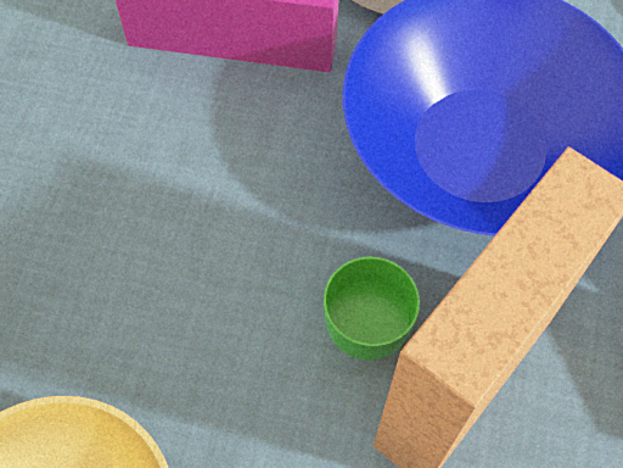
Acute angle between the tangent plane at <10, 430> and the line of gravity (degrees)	29
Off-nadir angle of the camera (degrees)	26
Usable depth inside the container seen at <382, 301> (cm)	2.7
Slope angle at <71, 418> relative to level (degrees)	57
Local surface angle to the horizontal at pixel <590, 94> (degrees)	45
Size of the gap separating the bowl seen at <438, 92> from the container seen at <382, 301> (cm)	3.2
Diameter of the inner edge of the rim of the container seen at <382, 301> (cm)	5.1
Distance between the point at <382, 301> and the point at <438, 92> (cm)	15.3
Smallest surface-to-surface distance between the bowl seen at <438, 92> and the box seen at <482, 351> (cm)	0.8
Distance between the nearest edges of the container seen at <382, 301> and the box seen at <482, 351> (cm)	2.1
